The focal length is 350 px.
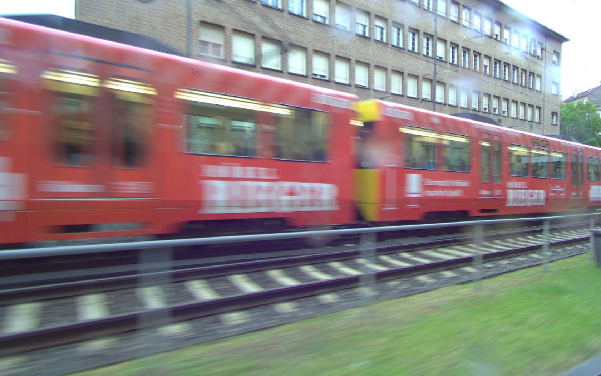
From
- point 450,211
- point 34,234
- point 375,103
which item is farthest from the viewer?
point 450,211

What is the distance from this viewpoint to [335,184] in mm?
8001

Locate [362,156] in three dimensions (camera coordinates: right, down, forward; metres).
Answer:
(1.51, -0.74, 8.45)

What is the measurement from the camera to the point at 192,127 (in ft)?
20.5

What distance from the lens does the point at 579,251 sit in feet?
25.7

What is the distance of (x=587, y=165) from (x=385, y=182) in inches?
535

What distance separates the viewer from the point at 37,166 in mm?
5098

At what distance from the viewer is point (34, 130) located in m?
5.11

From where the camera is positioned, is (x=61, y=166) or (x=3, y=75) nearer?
(x=61, y=166)

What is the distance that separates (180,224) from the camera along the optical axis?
6220 millimetres

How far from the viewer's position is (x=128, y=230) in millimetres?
5788

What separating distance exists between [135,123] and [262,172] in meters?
2.38

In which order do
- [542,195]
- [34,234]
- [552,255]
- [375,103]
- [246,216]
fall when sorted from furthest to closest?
[542,195], [375,103], [552,255], [246,216], [34,234]

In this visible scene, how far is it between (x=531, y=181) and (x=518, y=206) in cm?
131

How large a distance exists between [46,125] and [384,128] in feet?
23.3

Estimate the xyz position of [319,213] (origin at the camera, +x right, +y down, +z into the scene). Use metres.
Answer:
(0.42, 0.55, 7.84)

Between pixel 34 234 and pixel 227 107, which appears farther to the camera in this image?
pixel 227 107

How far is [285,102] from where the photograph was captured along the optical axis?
7.29 meters

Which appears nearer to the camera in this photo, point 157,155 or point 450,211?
point 157,155

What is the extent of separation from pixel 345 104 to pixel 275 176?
8.10 feet

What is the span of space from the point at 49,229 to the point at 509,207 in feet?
43.8

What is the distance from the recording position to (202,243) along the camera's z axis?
6.89 meters

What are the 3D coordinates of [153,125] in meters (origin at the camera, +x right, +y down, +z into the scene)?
(-2.54, -1.05, 6.16)
